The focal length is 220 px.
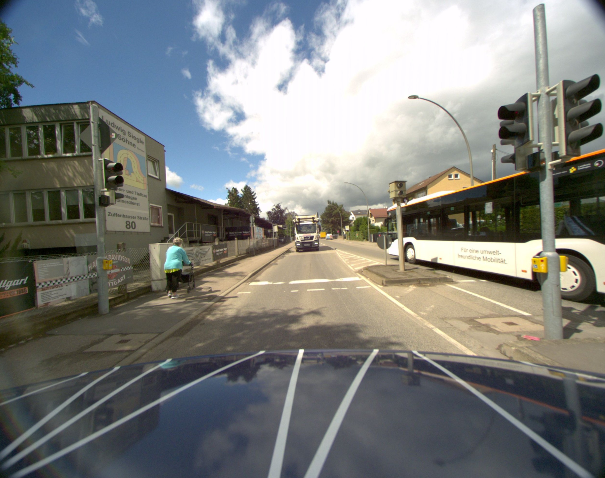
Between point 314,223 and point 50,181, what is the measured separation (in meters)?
17.7

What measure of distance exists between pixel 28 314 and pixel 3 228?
12.7m

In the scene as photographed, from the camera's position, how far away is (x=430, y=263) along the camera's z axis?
28.8 ft

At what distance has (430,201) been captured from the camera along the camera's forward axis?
8.56 meters

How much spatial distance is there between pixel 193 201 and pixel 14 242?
8867 millimetres

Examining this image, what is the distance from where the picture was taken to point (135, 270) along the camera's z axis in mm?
5831

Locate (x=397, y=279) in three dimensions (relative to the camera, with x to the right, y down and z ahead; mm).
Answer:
(3025, 1282, 7017)

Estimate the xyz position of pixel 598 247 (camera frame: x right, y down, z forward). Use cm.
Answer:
(518, 15, 387)

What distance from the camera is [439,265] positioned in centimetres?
816

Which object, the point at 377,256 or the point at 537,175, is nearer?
the point at 537,175

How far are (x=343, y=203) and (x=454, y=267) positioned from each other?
216 feet

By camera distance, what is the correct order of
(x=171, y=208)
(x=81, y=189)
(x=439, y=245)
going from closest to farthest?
1. (x=439, y=245)
2. (x=81, y=189)
3. (x=171, y=208)

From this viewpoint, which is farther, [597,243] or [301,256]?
[301,256]

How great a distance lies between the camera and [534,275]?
277 centimetres

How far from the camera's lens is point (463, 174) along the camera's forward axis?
39.2 m

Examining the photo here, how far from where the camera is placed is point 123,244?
11.8m

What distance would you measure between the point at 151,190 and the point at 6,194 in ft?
19.6

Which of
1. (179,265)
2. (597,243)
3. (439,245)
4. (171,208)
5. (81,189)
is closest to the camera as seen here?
(597,243)

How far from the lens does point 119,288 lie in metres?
5.32

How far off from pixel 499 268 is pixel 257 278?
7893 millimetres

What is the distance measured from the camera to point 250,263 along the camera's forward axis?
13427 mm

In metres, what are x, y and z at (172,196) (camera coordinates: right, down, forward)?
(-9.68, -3.17, 16.42)

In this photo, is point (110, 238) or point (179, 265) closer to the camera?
point (179, 265)
